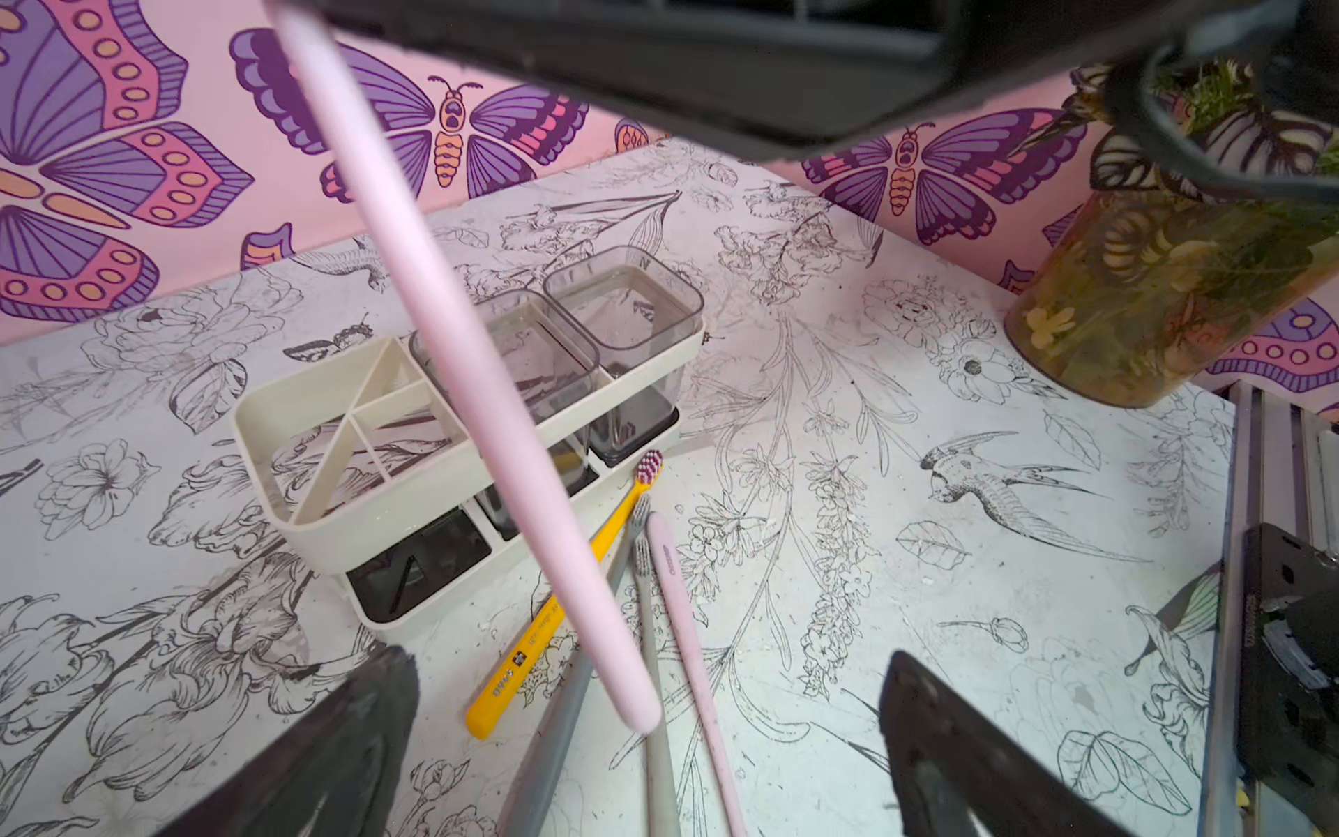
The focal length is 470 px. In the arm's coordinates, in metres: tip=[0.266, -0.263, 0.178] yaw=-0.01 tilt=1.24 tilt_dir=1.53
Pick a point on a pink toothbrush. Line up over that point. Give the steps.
Pink toothbrush: at (657, 530)
Going straight down, the gripper lands at: (611, 798)
Offset right in the image ≈ 0.023 m
Offset up in the image ≈ 0.125 m
Image right, in the arm's axes = (cos(yaw), sin(yaw)) = (cos(-0.01), sin(-0.01)) = (1.000, -0.010)
Image up, in the arm's axes = (-sin(yaw), cos(yaw)) = (0.010, 1.000)
Move = offset right * image right + offset up * image up = 0.023 * (1.000, -0.010) + 0.125 * (0.010, 1.000) = (0.024, 0.125) m
New position = tip + move = (0.266, -0.263) + (0.024, 0.125) = (0.290, -0.138) m
Length of the move = sqrt(0.024^2 + 0.125^2) = 0.127 m
Lined up already (within 0.02 m)? 0.127 >= 0.02, so no
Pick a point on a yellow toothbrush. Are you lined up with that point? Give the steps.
Yellow toothbrush: at (490, 704)
Going straight down, the gripper lands at: (611, 798)
Offset right in the image ≈ -0.060 m
Offset up in the image ≈ 0.031 m
Image right, in the arm's axes = (cos(yaw), sin(yaw)) = (cos(-0.01), sin(-0.01)) = (1.000, -0.010)
Image up, in the arm's axes = (-sin(yaw), cos(yaw)) = (0.010, 1.000)
Move = offset right * image right + offset up * image up = -0.060 * (1.000, -0.010) + 0.031 * (0.010, 1.000) = (-0.060, 0.032) m
New position = tip + move = (0.266, -0.263) + (-0.060, 0.032) = (0.206, -0.231) m
Length of the move = sqrt((-0.060)^2 + 0.032^2) = 0.068 m
Lined up (within 0.02 m)? 0.068 >= 0.02, so no
